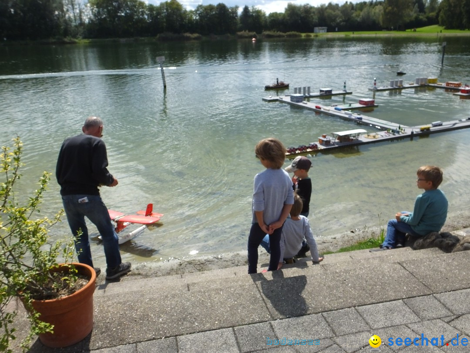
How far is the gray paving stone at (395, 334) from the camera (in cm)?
298.0
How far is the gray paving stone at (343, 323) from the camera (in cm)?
314.8
